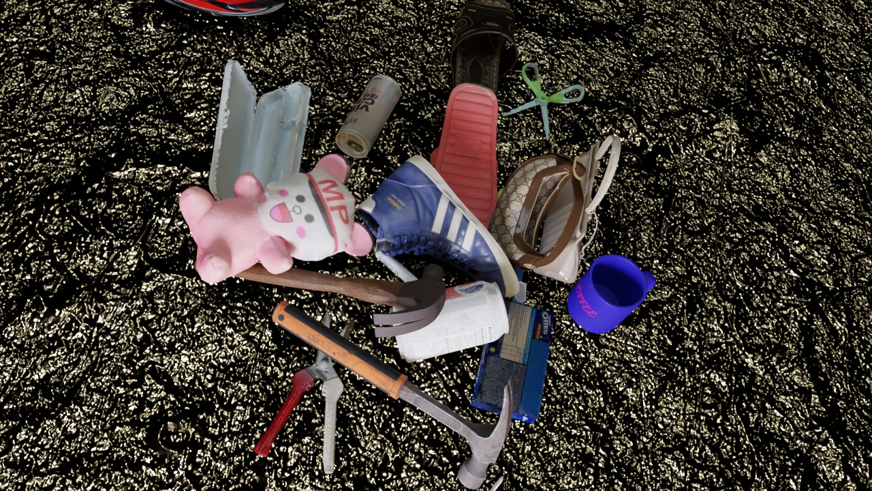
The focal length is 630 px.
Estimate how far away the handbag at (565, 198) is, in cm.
85.4
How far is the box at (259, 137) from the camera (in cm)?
84.1
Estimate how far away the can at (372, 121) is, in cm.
95.4
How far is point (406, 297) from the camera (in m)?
0.75
